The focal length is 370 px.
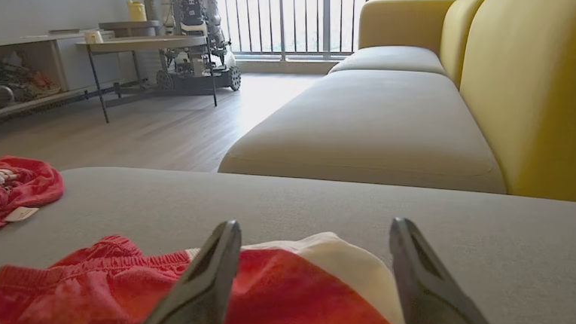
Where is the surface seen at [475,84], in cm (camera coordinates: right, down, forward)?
(58.7, -24.1, 115.6)

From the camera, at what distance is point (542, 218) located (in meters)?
0.393

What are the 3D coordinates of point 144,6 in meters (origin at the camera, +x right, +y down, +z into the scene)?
(-1.260, -1.359, 3.472)

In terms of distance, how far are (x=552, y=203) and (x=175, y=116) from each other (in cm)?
237.3

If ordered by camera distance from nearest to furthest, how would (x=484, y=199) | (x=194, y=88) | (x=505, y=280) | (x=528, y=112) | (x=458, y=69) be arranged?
(x=505, y=280), (x=484, y=199), (x=528, y=112), (x=458, y=69), (x=194, y=88)

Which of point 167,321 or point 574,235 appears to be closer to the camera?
point 167,321

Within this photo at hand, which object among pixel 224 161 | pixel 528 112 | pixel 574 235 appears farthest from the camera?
pixel 224 161

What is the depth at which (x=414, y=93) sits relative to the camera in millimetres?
1187

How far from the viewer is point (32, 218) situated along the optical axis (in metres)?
0.459

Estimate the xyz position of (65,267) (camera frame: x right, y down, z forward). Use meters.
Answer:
(-0.162, 0.077, 0.271)

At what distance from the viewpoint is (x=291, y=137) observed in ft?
2.619

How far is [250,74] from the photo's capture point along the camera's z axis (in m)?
4.052

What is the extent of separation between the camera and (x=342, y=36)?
159.08 inches

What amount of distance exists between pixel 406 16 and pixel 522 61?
88.38 inches

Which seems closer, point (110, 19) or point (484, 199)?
point (484, 199)

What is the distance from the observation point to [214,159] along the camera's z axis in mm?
1762

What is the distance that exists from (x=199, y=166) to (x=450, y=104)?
1067mm

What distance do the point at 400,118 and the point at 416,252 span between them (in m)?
0.863

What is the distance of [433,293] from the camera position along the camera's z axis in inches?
2.91

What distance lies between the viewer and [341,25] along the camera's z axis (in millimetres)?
4008

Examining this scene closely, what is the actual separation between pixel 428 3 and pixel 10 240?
2853 millimetres

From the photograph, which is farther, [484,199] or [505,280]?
[484,199]

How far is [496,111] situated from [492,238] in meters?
0.596
